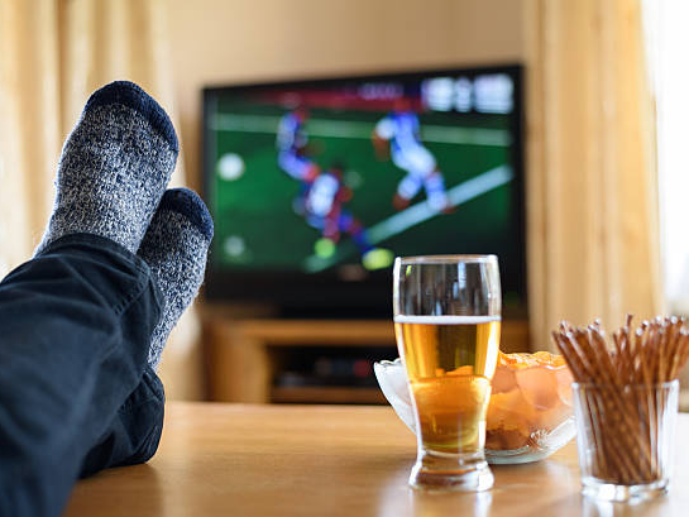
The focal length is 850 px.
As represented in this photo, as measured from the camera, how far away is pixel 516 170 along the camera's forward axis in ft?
8.13

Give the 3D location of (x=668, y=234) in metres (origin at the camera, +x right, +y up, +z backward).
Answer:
(0.82, 0.06, -2.16)

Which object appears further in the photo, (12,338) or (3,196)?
(3,196)

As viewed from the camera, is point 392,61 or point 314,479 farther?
point 392,61

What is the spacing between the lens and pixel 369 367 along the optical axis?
251 cm

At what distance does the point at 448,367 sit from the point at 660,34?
1.83 metres

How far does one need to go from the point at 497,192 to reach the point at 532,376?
1.94 m

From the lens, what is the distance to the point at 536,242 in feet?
7.66

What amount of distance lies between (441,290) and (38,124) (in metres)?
2.06

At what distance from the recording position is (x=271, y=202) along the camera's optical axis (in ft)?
8.81

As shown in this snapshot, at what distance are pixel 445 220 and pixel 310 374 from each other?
63cm

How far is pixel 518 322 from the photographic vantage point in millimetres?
2397

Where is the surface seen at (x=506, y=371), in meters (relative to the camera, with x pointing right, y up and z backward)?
(0.12, -0.08, -0.62)

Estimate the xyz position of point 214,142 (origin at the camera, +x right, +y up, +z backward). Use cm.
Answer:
(-42, 37, -273)

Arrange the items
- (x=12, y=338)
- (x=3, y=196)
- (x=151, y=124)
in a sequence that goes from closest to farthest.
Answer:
(x=12, y=338)
(x=151, y=124)
(x=3, y=196)

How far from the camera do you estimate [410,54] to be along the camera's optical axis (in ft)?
9.68

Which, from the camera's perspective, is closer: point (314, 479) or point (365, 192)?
point (314, 479)

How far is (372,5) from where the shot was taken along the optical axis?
9.70 feet

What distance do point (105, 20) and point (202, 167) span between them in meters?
0.52

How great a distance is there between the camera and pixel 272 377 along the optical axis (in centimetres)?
262

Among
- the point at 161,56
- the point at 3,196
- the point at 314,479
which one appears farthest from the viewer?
the point at 161,56

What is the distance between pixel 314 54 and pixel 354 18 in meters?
0.19

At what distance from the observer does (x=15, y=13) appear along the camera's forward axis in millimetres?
2331
